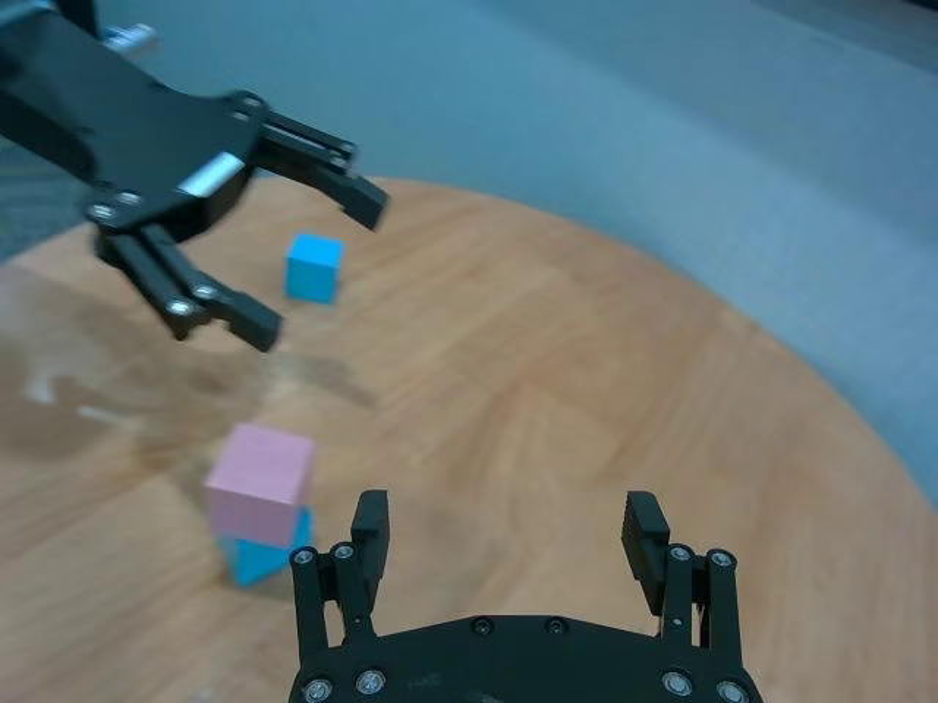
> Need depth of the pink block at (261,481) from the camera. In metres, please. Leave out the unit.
0.201
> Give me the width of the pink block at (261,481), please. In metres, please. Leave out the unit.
0.032
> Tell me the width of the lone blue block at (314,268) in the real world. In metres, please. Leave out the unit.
0.033
